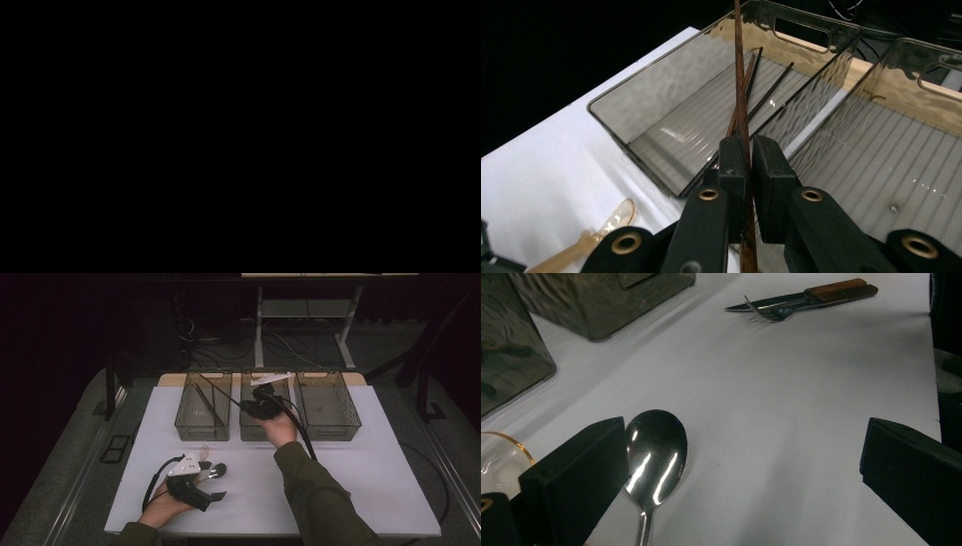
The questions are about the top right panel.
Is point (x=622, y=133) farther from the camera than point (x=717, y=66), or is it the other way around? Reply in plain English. That would be point (x=717, y=66).
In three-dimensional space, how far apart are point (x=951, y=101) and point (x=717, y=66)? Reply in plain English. Somewhere around 265 mm.
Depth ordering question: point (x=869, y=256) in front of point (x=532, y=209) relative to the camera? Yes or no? yes
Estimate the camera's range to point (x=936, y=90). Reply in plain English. 248 mm.
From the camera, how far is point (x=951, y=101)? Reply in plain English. The camera is 244 mm from point (x=951, y=101).
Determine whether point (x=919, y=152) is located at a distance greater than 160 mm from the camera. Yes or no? yes
